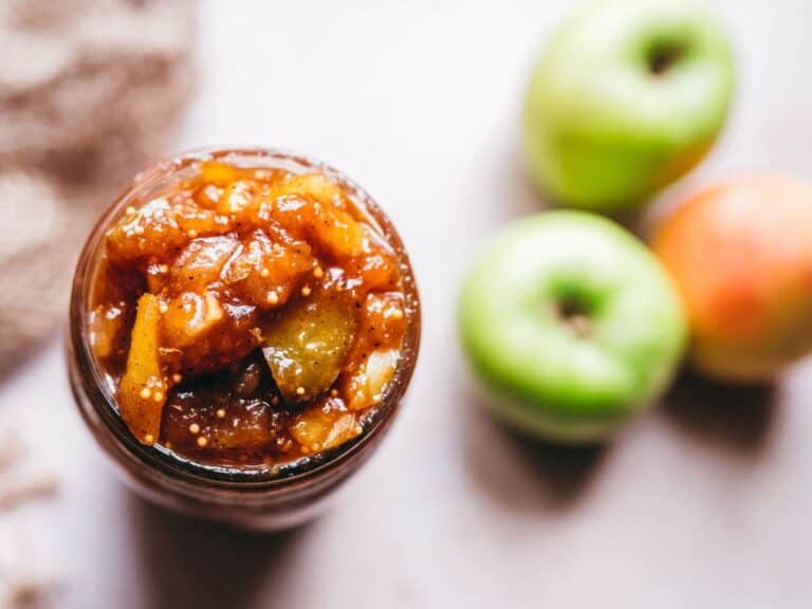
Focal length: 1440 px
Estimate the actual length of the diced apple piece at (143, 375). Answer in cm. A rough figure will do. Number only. 3
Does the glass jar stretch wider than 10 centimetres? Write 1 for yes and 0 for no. 0
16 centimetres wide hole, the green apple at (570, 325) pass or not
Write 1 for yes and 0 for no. 1
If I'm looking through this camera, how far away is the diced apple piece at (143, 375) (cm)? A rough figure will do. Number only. 32
